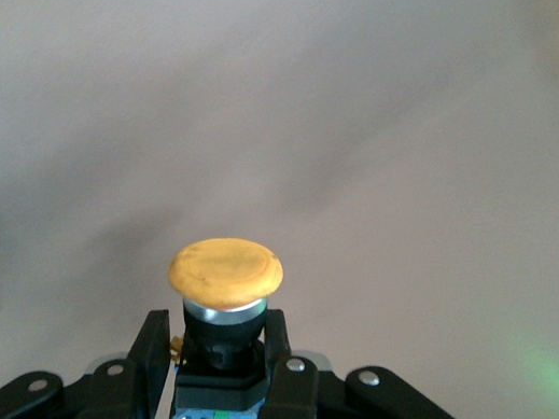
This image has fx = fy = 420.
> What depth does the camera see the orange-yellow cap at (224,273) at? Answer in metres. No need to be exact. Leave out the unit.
0.14
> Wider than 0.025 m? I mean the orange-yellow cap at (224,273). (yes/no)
Yes
